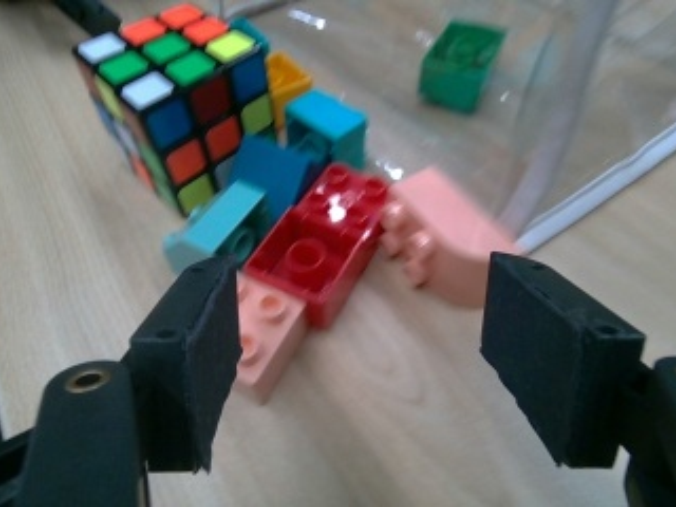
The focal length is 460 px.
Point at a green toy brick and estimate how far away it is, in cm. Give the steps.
Pixel: (461, 58)
Opposite edges: (429, 50), (488, 74)
Apparent size = √((488 − 429)² + (74 − 50)²) = 64 px
True size ≈ 3.3 cm
Depth = focal length × true size ÷ apparent size = 460 × 3.3 ÷ 64 = 23.7 cm
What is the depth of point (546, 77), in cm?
25.7
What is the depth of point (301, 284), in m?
0.161
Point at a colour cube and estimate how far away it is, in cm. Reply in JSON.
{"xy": [176, 72], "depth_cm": 16.6}
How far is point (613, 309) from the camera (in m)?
0.169
